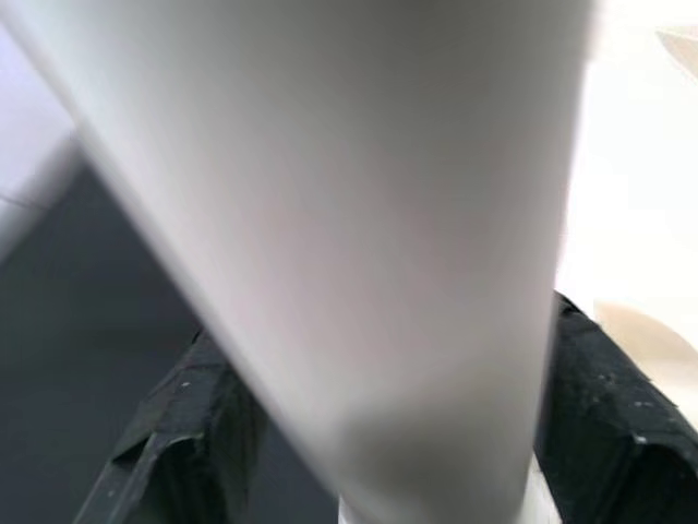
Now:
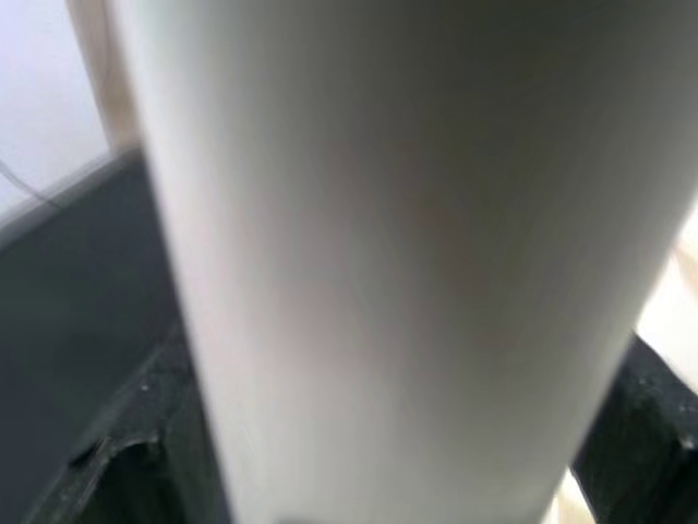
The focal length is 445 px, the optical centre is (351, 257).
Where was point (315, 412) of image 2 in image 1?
out of view
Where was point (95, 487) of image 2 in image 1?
on the gripper
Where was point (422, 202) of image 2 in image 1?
out of view
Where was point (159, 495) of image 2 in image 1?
on the gripper
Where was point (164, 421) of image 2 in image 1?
on the gripper
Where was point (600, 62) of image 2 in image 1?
out of view
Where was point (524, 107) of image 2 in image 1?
out of view
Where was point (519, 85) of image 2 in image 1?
out of view
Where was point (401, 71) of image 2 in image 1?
out of view
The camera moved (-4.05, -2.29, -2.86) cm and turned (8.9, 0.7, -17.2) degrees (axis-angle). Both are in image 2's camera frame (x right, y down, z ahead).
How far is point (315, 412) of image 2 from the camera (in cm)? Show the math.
Match in image 1: out of view, so can't triangulate
Estimated depth ≈ 5.9 cm
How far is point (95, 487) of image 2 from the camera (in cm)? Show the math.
Match in image 1: it moves with the camera, so can't triangulate
Estimated depth ≈ 5.6 cm
